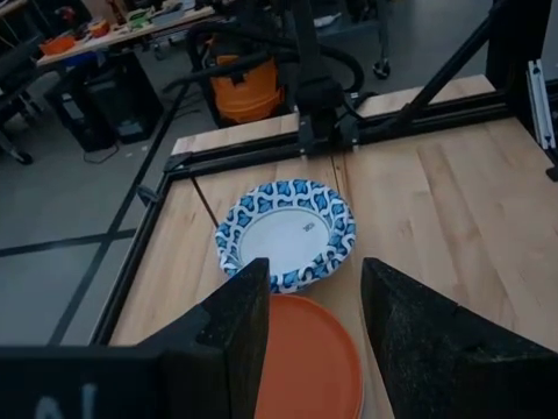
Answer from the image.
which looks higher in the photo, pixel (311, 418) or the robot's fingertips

the robot's fingertips

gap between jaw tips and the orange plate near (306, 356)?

32.7 cm

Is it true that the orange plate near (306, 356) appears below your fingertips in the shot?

yes

